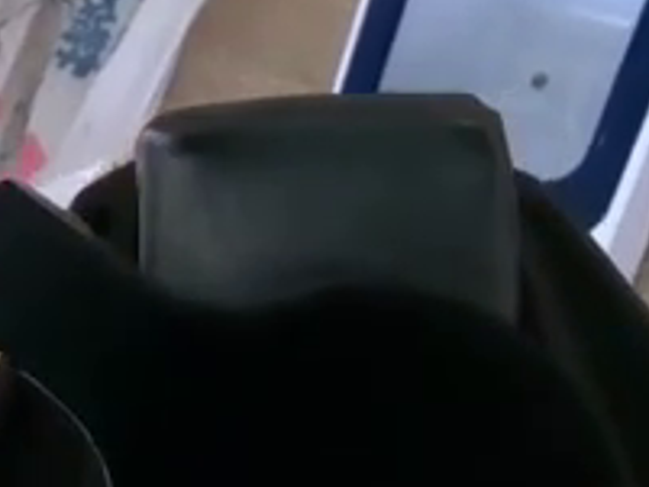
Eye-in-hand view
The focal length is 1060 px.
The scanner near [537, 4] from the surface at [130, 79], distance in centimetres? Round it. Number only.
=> 14
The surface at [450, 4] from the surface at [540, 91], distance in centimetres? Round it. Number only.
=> 4
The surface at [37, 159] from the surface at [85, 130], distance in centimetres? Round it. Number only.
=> 5
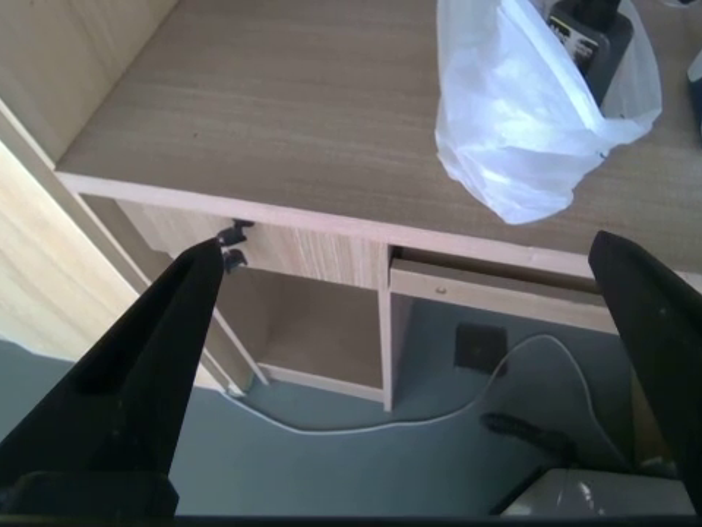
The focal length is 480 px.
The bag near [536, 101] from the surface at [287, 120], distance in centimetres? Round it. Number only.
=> 25
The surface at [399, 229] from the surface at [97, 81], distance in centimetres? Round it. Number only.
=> 35
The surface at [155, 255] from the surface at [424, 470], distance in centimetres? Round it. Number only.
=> 67
